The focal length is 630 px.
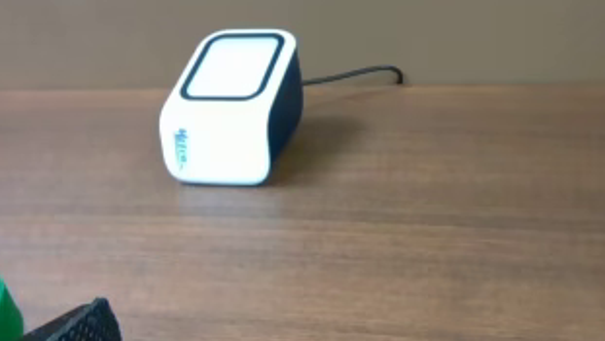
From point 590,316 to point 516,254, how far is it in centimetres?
6.4

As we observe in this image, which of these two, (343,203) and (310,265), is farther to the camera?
(343,203)

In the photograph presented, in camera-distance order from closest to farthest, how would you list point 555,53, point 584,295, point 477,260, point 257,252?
point 584,295
point 477,260
point 257,252
point 555,53

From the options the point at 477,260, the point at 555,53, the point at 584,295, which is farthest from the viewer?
the point at 555,53

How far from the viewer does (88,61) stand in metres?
0.74

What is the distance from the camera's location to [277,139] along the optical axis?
1.660 feet

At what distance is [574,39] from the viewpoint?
558 millimetres

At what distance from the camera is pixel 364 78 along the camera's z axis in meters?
0.65

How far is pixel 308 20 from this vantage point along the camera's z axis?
631 mm

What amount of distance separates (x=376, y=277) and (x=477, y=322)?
0.234 feet

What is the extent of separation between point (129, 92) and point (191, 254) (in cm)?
33.3

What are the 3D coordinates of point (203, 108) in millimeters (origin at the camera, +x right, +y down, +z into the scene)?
(-73, -48, 498)

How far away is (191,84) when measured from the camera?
520mm

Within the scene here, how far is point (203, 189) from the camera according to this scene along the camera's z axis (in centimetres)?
51.8

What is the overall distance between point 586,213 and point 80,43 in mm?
560

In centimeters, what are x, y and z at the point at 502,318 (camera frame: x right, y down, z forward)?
(11.0, 8.1, 34.1)

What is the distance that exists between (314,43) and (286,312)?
1.110 feet

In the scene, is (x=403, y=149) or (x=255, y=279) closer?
(x=255, y=279)

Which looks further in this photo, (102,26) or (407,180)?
(102,26)

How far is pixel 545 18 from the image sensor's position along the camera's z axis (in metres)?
0.56

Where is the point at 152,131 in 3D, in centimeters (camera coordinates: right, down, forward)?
(-13.7, -3.8, 62.9)

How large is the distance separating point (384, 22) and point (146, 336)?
0.36 m

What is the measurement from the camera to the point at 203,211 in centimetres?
48.9
